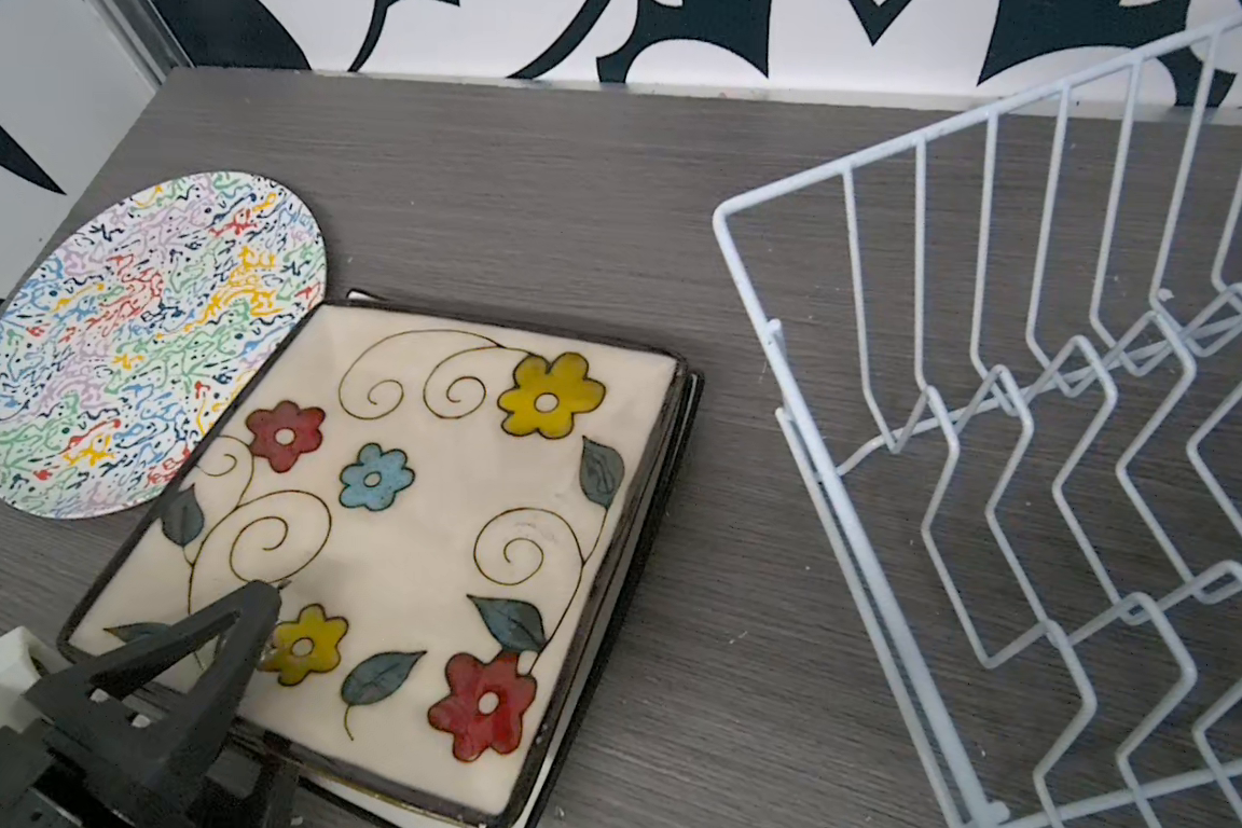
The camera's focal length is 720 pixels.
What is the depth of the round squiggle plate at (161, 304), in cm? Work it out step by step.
True size ≈ 25.4 cm
Edges: (0, 496), (266, 179)
Size in the image = √((266 − 0)² + (496 − 179)²) = 414 px
Distance from the camera = focal length × true size ÷ size in the image = 720 × 25.4 ÷ 414 = 44.2 cm
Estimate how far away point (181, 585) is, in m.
0.338
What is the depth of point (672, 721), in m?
0.302
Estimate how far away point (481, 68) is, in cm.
54.5
